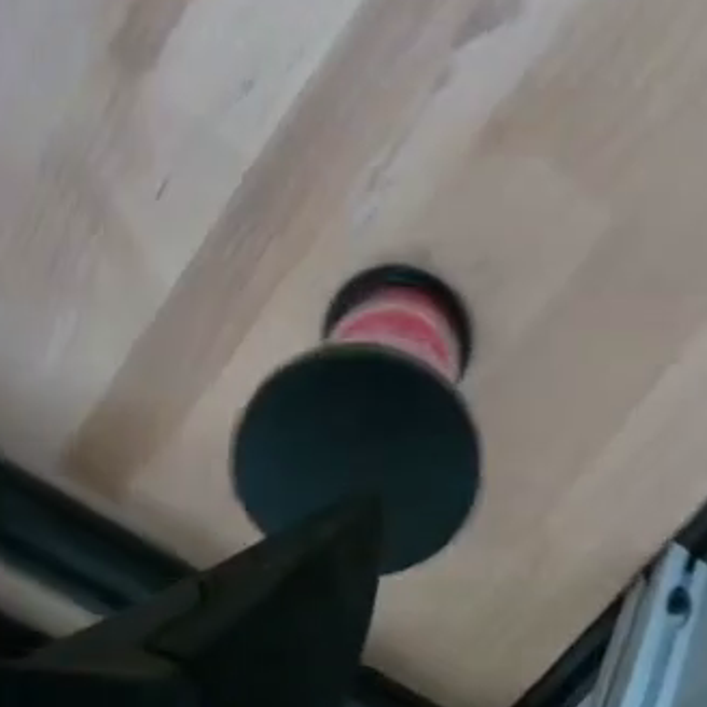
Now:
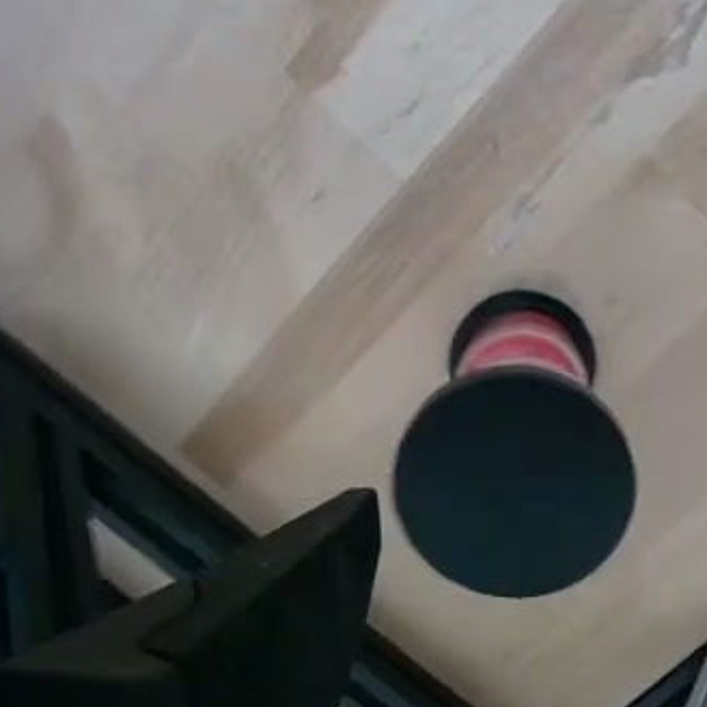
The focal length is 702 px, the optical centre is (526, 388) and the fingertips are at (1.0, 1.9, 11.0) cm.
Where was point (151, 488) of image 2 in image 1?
[29, 510]
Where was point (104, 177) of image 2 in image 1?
out of view
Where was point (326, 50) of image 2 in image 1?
[149, 24]
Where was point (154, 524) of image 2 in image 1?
[35, 547]
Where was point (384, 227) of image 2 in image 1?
[240, 211]
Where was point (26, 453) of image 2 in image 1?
out of view
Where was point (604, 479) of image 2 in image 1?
[442, 449]
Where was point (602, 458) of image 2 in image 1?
[436, 428]
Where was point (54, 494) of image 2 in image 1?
out of view
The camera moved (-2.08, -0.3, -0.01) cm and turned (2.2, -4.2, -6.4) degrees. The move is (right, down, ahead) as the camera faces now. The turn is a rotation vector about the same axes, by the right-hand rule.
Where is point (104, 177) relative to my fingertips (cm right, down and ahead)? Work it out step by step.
In image 1: out of view, so can't triangulate
Depth by eye ≈ 21.3 cm
Right of the camera ≈ -13.0 cm
Down from the camera ≈ -6.5 cm
From the fingertips = (right, down, depth) - fingertips = (-13.0, -6.5, 21.3) - (1.0, 1.9, 11.0) = (-14.0, -8.4, 10.3) cm
Between the fingers? no
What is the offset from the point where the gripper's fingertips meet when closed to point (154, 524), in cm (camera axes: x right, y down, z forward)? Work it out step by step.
In image 1: (35, 547)
Lens distortion: small
Without the rotation = (35, 547) rotated by (-2.2, 4.2, 6.4) degrees = (89, 516)
Disparity in x = 89 - 154 = -65 px
Pixels from centre = 89 - 526 = -437 px
Depth = (focal length * move right - pixels from centre * move ahead) / disparity = (702 * (-2.08) - (-437) * (-0.01)) / (-65) = (-1460.16 - 4.37) / (-65) = -1464.53 / (-65) = 22.5 cm
Right of the camera ≈ -12.1 cm
Down from the camera ≈ 4.4 cm
From the fingertips = (right, down, depth) - fingertips = (-12.1, 4.4, 22.5) - (1.0, 1.9, 11.0) = (-13.1, 2.5, 11.5) cm
Between the fingers? no
